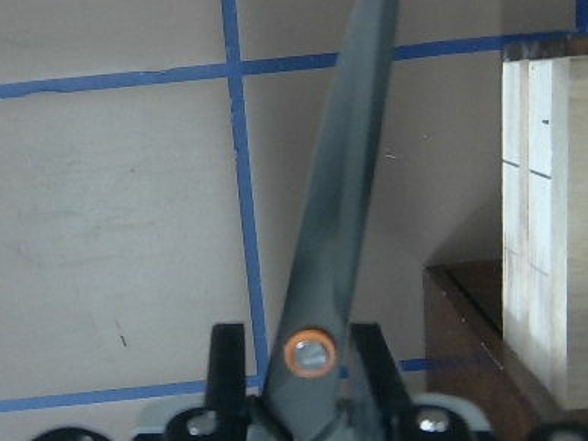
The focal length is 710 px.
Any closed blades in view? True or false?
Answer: True
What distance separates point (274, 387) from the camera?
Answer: 0.148 metres
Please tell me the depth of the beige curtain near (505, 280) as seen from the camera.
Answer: Beige curtain not found
